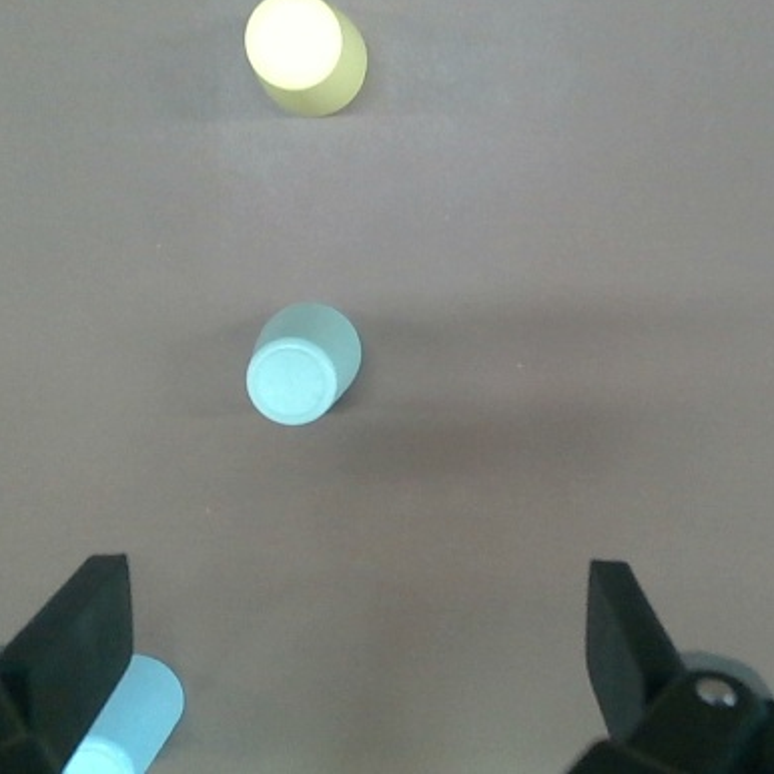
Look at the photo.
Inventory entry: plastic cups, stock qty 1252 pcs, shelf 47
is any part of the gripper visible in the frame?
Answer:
Yes, its dark jaws show at the bottom left and bottom right.
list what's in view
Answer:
Yellow cup, bluish cups, black gripper jaws, grey-brown surface.
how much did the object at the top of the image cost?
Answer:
Can't tell from a photo.
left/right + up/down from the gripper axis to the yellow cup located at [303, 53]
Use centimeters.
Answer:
Left: 5.2 cm / up: 16.6 cm
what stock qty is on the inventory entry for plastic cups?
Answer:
The entry lists 1252 pcs in stock.
